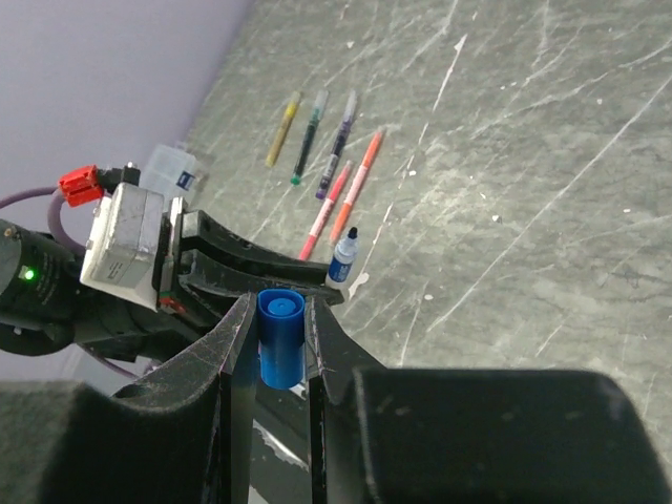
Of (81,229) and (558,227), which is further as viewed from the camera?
(81,229)

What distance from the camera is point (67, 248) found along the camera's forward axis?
280mm

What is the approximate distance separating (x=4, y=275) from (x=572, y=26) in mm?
515

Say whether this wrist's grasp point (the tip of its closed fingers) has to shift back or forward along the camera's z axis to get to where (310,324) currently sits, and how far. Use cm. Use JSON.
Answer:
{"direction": "back", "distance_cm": 3.4}

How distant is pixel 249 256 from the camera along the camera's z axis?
30.0 cm

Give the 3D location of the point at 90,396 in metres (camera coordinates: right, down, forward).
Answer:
(-0.019, 0.011, 0.034)

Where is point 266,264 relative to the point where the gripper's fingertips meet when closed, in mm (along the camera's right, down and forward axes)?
(-31, -10, 157)

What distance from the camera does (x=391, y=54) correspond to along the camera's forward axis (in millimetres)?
587

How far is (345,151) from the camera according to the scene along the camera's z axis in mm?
570

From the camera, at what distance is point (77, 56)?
691 millimetres

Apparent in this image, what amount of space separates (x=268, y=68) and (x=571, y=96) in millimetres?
487

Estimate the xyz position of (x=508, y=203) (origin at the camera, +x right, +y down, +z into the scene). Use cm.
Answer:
(15.6, -4.4, 42.4)

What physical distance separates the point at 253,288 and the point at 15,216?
23.48 inches

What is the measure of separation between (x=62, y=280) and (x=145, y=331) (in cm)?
6.2

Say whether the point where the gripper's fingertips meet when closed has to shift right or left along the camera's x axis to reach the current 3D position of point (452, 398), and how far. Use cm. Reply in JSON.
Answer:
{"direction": "right", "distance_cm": 2.5}

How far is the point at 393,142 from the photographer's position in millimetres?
530

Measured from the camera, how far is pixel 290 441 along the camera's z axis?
0.466 meters

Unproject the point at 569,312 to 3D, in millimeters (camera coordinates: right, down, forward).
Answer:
(180, 47, 364)

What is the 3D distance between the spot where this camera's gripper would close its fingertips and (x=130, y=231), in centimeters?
10.9

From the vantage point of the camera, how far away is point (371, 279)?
48.2cm

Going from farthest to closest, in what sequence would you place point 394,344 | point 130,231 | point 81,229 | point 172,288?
1. point 81,229
2. point 394,344
3. point 172,288
4. point 130,231

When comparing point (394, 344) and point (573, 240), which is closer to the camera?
point (573, 240)

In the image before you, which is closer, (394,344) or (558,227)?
(558,227)

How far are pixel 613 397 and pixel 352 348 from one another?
0.066 metres

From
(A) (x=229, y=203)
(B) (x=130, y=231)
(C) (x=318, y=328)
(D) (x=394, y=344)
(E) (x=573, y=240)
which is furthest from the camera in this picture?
(A) (x=229, y=203)

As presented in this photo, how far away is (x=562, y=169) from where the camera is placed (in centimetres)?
40.8

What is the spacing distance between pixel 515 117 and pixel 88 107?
0.649m
